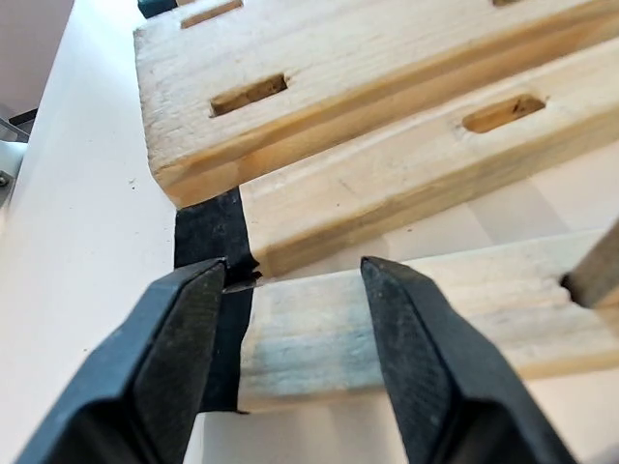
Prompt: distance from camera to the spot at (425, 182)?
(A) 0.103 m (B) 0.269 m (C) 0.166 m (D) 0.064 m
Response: A

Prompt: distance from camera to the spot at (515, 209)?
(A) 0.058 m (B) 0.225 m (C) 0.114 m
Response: C

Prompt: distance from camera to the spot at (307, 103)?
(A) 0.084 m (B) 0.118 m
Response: B

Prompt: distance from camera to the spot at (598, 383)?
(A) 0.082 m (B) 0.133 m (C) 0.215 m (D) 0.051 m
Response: A

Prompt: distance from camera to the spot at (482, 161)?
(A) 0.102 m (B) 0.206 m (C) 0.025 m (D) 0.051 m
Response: A

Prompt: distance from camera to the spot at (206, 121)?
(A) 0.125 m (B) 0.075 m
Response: A

